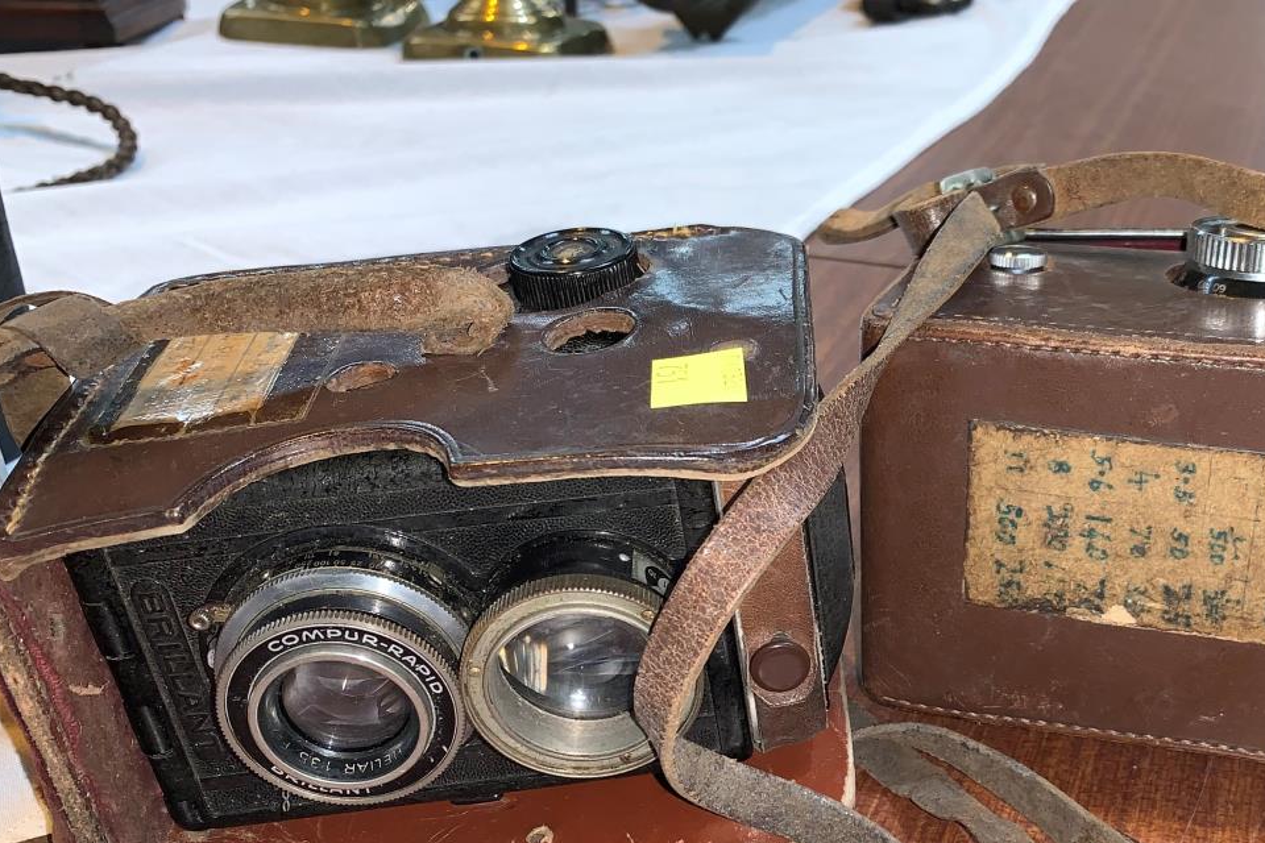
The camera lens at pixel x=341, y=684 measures 0.047 m across.
